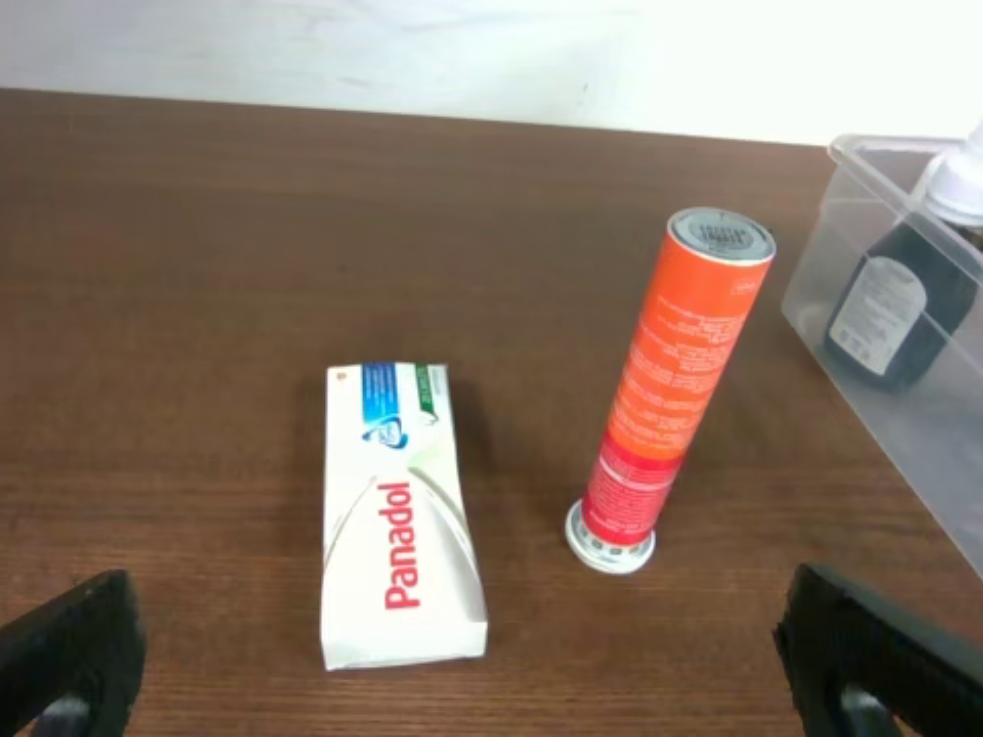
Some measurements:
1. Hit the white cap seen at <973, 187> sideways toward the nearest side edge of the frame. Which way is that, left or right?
Right
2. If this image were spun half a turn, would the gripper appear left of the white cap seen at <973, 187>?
No
